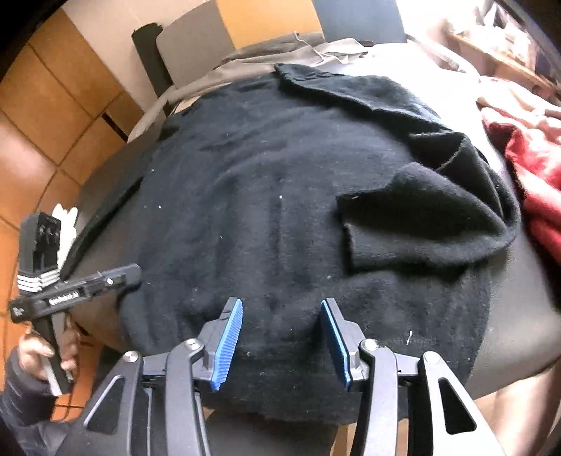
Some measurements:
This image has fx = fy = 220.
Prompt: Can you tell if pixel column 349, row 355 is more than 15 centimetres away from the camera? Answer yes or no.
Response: No

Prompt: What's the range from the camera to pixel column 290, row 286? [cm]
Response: Depth: 13.2 centimetres.

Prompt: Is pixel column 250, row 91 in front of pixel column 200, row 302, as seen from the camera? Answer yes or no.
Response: No

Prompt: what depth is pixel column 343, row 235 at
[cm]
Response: Looks like 13.6 centimetres.

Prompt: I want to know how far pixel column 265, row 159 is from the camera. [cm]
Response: Around 19.6 centimetres.

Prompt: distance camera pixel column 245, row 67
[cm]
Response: It's about 56.3 centimetres away.

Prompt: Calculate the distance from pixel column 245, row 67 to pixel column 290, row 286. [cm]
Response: Close to 79.9 centimetres.

